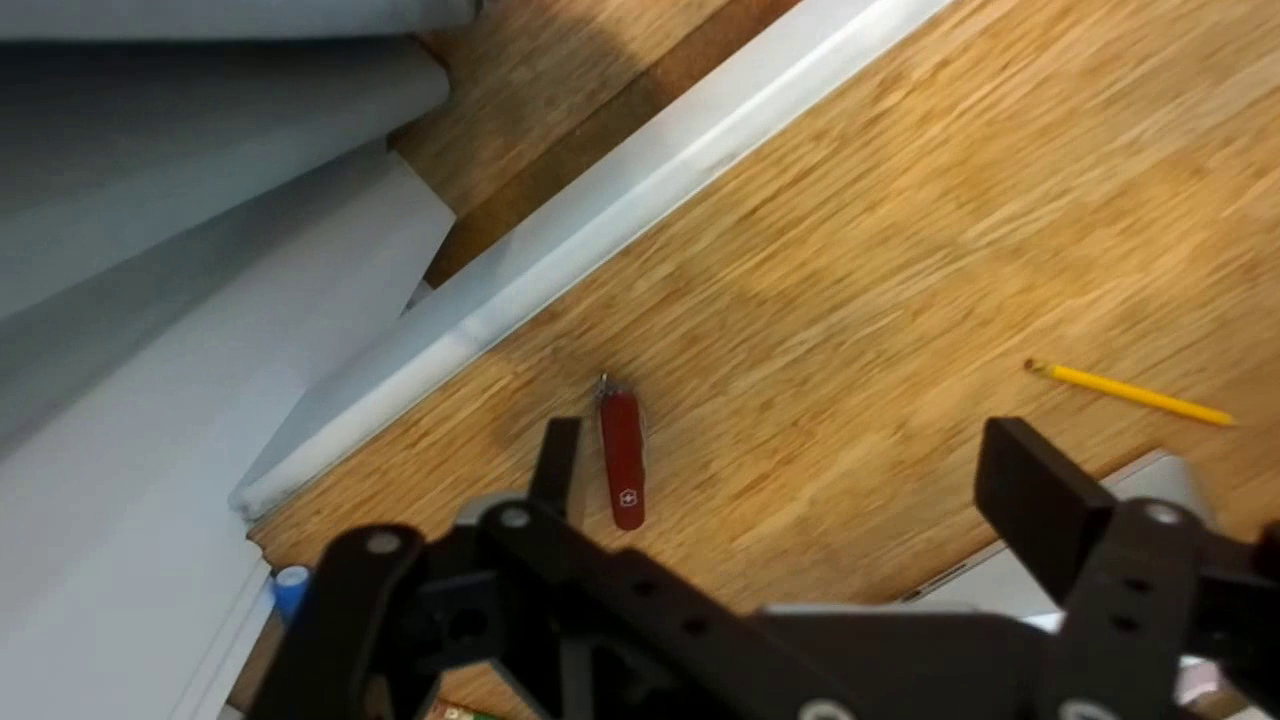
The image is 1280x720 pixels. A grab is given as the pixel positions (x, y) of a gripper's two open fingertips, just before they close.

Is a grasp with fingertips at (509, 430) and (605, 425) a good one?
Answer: No

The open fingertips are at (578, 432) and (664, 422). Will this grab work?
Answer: Yes

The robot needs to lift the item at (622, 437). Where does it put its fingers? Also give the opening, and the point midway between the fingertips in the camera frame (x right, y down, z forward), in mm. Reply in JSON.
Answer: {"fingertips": [[585, 457], [660, 448]], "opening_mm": 42, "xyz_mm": [-12, 50, 406]}

